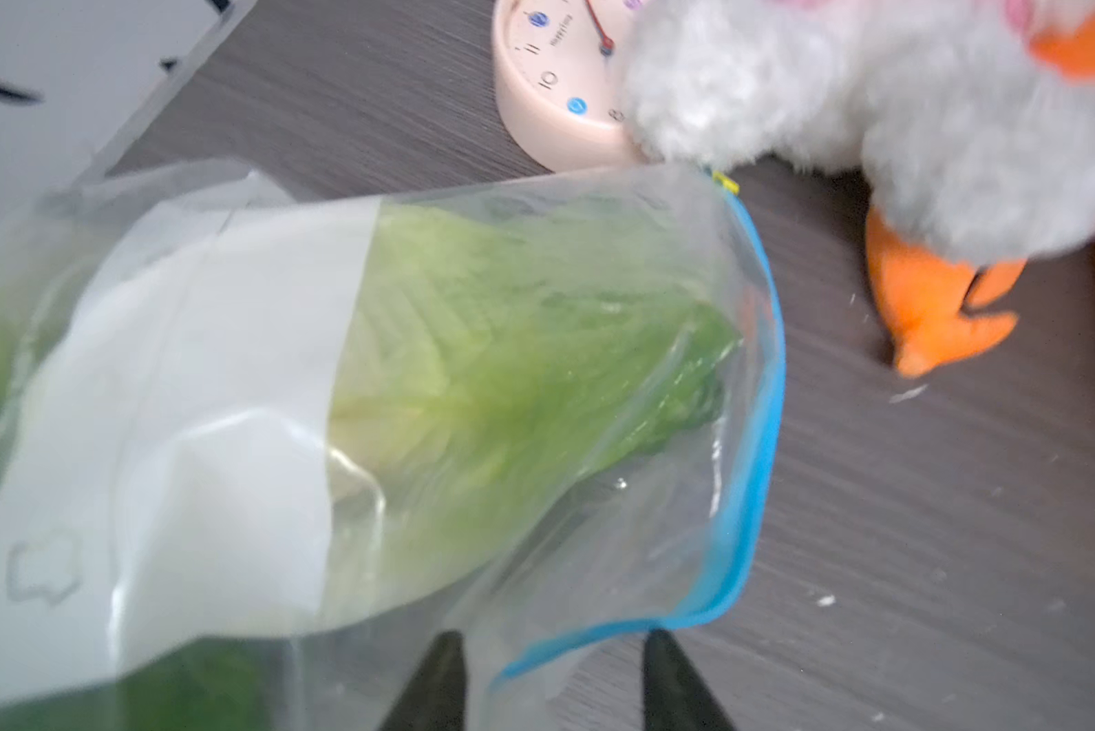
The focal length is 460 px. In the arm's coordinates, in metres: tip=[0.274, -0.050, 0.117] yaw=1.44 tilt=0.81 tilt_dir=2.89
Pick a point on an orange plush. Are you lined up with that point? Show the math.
Orange plush: pixel (935, 331)
Where the gripper would land if it went straight down: (516, 612)
Offset right in the picture ≈ 0.198 m
Offset up in the picture ≈ 0.116 m
Picture right, in the arm's axes = (cos(yaw), sin(yaw)) = (cos(1.44), sin(1.44)) = (0.130, 0.991)
Picture up, in the arm's axes = (-sin(yaw), cos(yaw)) = (-0.991, 0.130)
Move = offset right × picture right + offset up × picture up = 0.198 × (0.130, 0.991) + 0.116 × (-0.991, 0.130) = (-0.089, 0.211) m
Goal = tip + move = (0.274, -0.050) + (-0.089, 0.211) = (0.185, 0.161) m
Length of the move = √((-0.089)² + 0.211²) = 0.229 m
Lined up (within 0.02 m)? 0.229 ≥ 0.02, so no
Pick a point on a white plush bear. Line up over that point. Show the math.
White plush bear: pixel (999, 156)
Where the gripper would land if it went straight down: (516, 612)
Offset right in the picture ≈ 0.151 m
Offset up in the picture ≈ 0.136 m
Picture right, in the arm's axes = (cos(yaw), sin(yaw)) = (cos(1.44), sin(1.44)) = (0.130, 0.991)
Picture up, in the arm's axes = (-sin(yaw), cos(yaw)) = (-0.991, 0.130)
Move = offset right × picture right + offset up × picture up = 0.151 × (0.130, 0.991) + 0.136 × (-0.991, 0.130) = (-0.115, 0.167) m
Goal = tip + move = (0.274, -0.050) + (-0.115, 0.167) = (0.159, 0.117) m
Length of the move = √((-0.115)² + 0.167²) = 0.203 m
Already lined up (within 0.02 m)? 0.203 ≥ 0.02, so no
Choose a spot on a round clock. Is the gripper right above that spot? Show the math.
Round clock: pixel (559, 40)
Where the gripper would land if it went straight down: (516, 612)
Offset right in the picture ≈ 0.013 m
Offset up in the picture ≈ 0.241 m
Picture right, in the arm's axes = (cos(yaw), sin(yaw)) = (cos(1.44), sin(1.44)) = (0.130, 0.991)
Picture up, in the arm's axes = (-sin(yaw), cos(yaw)) = (-0.991, 0.130)
Move = offset right × picture right + offset up × picture up = 0.013 × (0.130, 0.991) + 0.241 × (-0.991, 0.130) = (-0.237, 0.044) m
Goal = tip + move = (0.274, -0.050) + (-0.237, 0.044) = (0.037, -0.006) m
Length of the move = √((-0.237)² + 0.044²) = 0.241 m
Lined up (within 0.02 m)? 0.241 ≥ 0.02, so no
